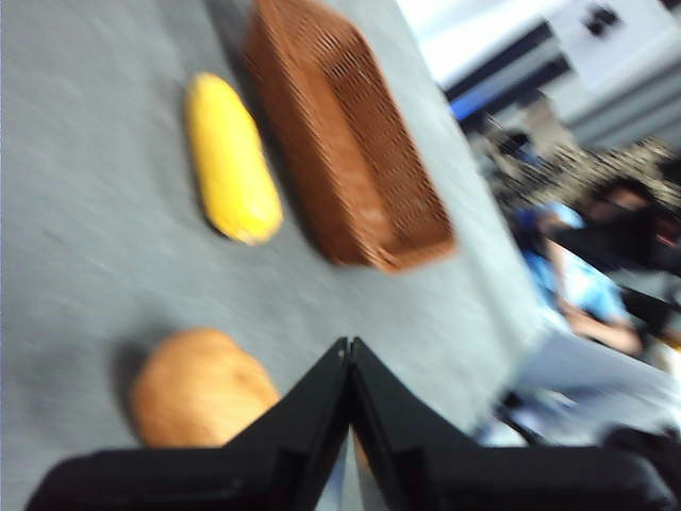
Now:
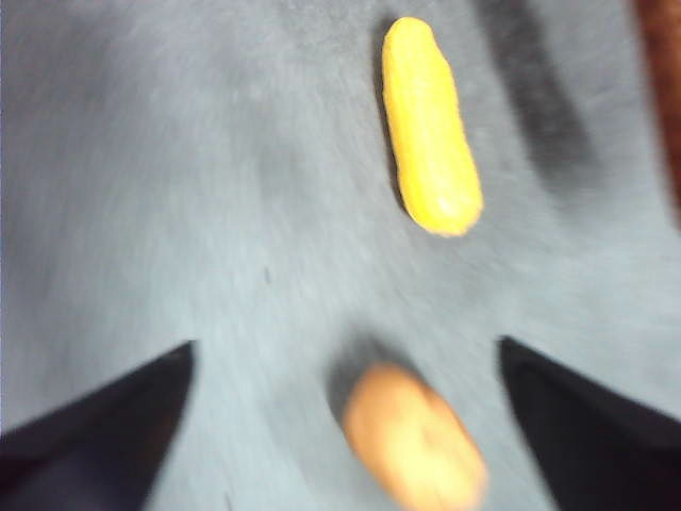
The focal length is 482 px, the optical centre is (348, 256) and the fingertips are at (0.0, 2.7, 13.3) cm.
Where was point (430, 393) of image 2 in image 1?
[241, 350]
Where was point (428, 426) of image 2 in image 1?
[239, 368]
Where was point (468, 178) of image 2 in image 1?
[268, 190]
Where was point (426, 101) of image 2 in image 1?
[230, 126]
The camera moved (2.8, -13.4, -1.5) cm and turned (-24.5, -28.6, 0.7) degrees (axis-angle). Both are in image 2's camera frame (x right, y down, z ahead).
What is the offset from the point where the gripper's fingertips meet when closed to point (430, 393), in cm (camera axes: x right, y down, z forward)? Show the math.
Same point in image 1: (241, 350)
Lens distortion: small
Without the rotation = (241, 350) rotated by (24.5, 28.6, -0.7) degrees = (491, 136)
Disparity in y = 136 - 393 = -257 px
Pixels from centre = 136 - 256 = -120 px
Depth = (focal length · move down - pixels from centre · move ahead) / disparity = (482 · (-13.4) - (-120) · (-1.5)) / (-257) = (-6458.8 - 180) / (-257) = -6638.8 / (-257) = 25.8 cm
Right of the camera = (x - centre x) · depth / focal length = (430 - 348) · 25.8 / 482 = 4.4 cm
Down from the camera = (y - centre y) · depth / focal length = (393 - 256) · 25.8 / 482 = 7.3 cm
From the fingertips = (right, down, depth) - fingertips = (4.4, 7.3, 25.8) - (0.0, 2.7, 13.3) = (4.4, 4.6, 12.5) cm
Between the fingers? no
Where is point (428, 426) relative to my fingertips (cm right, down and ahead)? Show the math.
Same point in image 1: (239, 368)
Lens distortion: small
Without the rotation = (239, 368) rotated by (24.5, 28.6, -0.7) degrees = (489, 154)
Disparity in y = 154 - 426 = -272 px
Pixels from centre = 154 - 256 = -102 px
Depth = (focal length · move down - pixels from centre · move ahead) / disparity = (482 · (-13.4) - (-102) · (-1.5)) / (-272) = (-6458.8 - 153) / (-272) = -6611.8 / (-272) = 24.3 cm
Right of the camera = (x - centre x) · depth / focal length = (428 - 348) · 24.3 / 482 = 4.0 cm
Down from the camera = (y - centre y) · depth / focal length = (426 - 256) · 24.3 / 482 = 8.6 cm
From the fingertips = (right, down, depth) - fingertips = (4.0, 8.6, 24.3) - (0.0, 2.7, 13.3) = (4.0, 5.9, 11.0) cm
Between the fingers? no
